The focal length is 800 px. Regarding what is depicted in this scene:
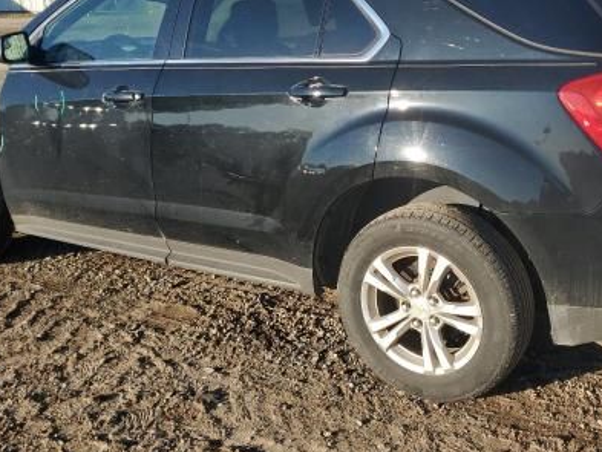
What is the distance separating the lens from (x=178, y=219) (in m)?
3.94

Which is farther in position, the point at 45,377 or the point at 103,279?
the point at 103,279

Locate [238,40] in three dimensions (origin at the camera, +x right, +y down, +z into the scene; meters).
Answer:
(-0.30, -0.88, 3.74)

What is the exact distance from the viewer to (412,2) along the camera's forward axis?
3.23 meters

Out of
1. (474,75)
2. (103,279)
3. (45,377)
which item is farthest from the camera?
(103,279)

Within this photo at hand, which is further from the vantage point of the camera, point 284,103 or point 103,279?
point 103,279

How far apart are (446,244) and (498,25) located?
0.87 meters

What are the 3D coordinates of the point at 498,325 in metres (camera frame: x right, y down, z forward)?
(0.75, 0.38, 3.04)

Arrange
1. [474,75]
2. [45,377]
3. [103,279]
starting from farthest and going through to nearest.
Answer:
1. [103,279]
2. [45,377]
3. [474,75]

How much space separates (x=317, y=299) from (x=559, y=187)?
1.83 metres

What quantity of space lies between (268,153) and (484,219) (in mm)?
991

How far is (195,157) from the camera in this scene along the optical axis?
3769 millimetres

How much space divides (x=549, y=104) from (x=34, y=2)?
48.7 m

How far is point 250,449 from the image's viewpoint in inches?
120

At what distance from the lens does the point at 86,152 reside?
419 cm

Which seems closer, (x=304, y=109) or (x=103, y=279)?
(x=304, y=109)

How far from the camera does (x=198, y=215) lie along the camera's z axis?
3.85m

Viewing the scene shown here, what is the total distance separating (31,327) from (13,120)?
47.2 inches

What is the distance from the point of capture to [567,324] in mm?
3048

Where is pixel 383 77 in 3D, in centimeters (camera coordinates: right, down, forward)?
(34, -60, 321)

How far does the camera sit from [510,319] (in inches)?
119

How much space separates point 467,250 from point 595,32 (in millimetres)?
933

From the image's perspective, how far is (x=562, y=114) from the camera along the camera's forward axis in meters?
2.84
